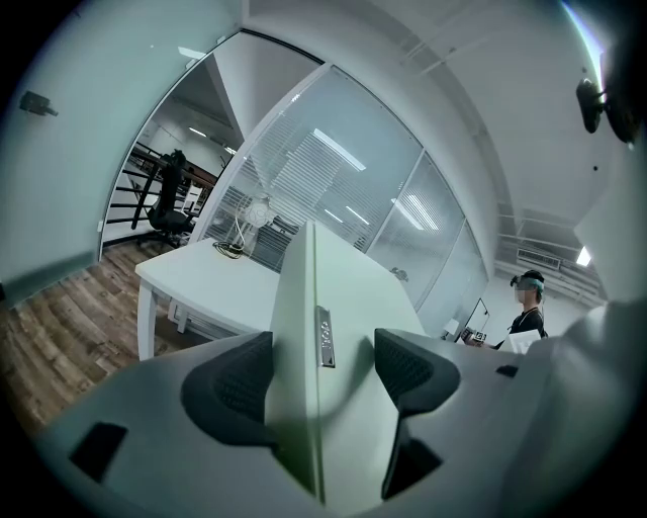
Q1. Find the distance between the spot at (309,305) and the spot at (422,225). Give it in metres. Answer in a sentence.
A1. The distance is about 1.546 m.

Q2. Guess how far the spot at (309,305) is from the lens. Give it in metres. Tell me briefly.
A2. Somewhere near 0.084 m.

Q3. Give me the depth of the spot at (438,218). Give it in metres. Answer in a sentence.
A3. The camera is 1.326 m from the spot at (438,218).

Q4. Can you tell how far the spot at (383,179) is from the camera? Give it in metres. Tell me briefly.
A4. Estimated at 1.053 m.

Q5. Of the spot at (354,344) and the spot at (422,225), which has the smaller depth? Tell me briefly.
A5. The spot at (354,344), by the look of it.

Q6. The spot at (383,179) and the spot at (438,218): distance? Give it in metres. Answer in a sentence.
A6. My estimate is 0.787 m.

